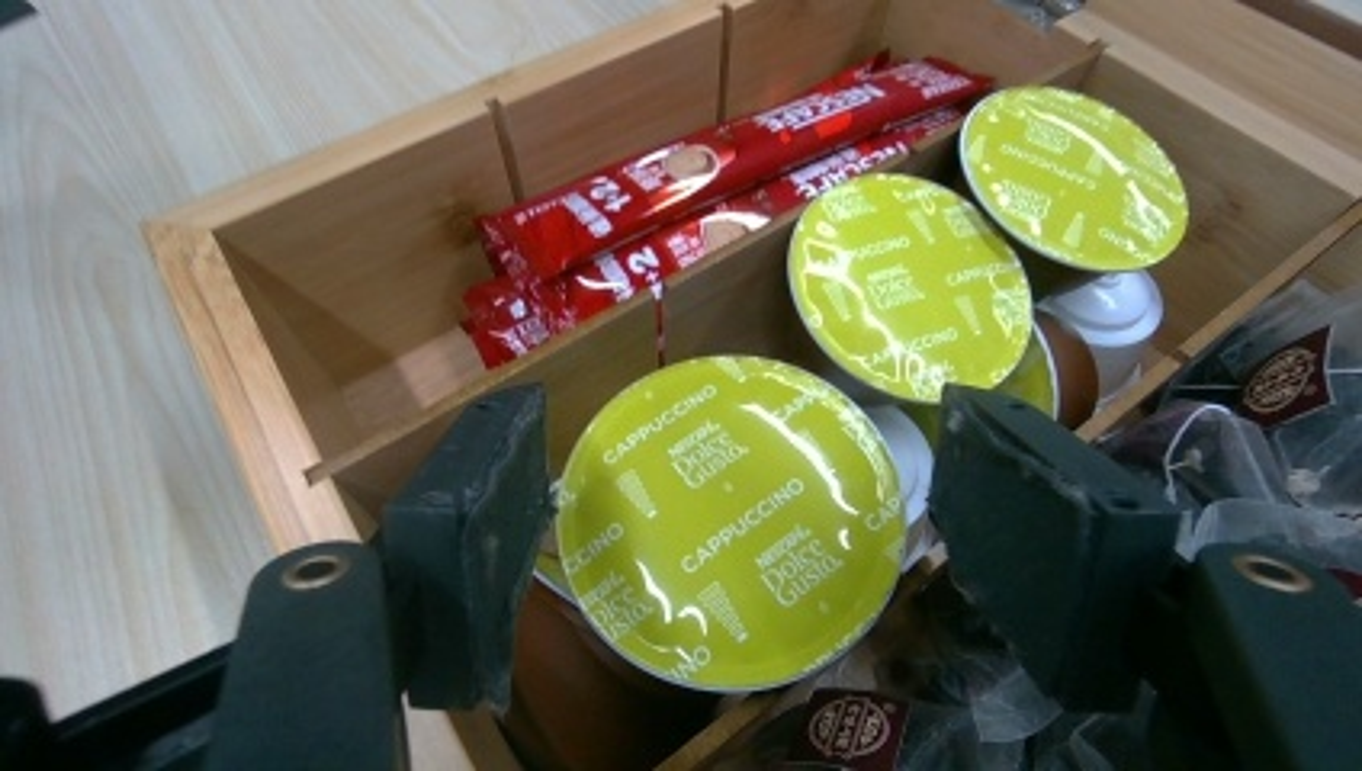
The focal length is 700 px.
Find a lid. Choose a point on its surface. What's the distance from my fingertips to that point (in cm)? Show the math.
Where the fingertips would meet: at (735, 425), depth ≈ 11.2 cm
Lid: at (730, 505), depth ≈ 10.5 cm
Forward = object depth - fingertip depth = 10.5 - 11.2 = -0.7 cm
Right of the fingertips ≈ -0.1 cm
Down from the fingertips ≈ 1.2 cm
Total distance = √(forward² + right² + down²) = √((-0.7)² + (-0.1)² + 1.2²) = 1.4 cm
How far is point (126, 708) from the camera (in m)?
0.059
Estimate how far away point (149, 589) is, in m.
0.181
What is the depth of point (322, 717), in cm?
4.8
